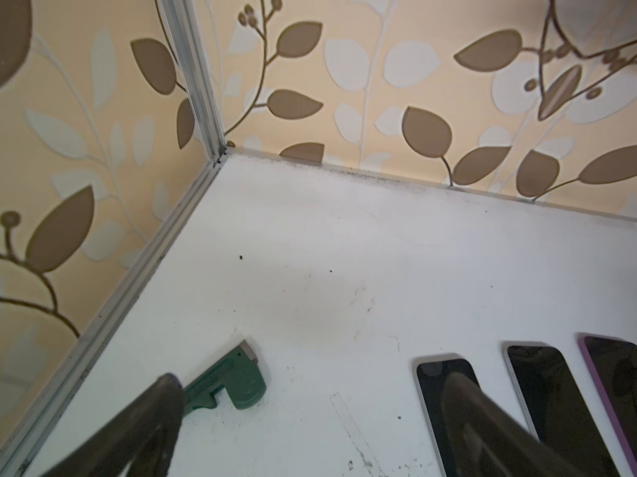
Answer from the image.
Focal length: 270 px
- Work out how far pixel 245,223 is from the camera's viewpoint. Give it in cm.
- roughly 45.3 centimeters
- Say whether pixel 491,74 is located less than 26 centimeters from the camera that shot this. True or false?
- false
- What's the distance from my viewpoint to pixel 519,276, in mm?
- roughly 415 millimeters
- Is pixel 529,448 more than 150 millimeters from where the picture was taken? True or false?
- false
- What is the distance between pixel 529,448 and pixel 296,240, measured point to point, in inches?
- roughly 15.2 inches
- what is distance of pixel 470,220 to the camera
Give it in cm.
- roughly 48.3 centimeters
